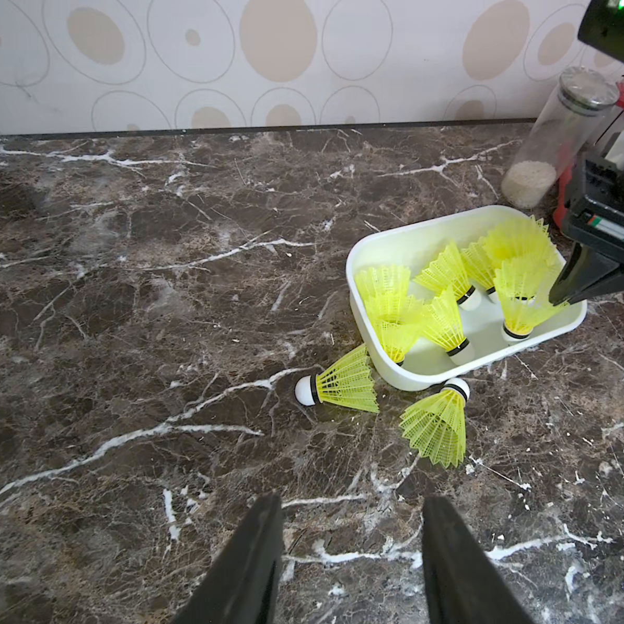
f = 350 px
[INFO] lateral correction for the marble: left
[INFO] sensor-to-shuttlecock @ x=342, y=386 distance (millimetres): 323
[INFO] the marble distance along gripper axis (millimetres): 289
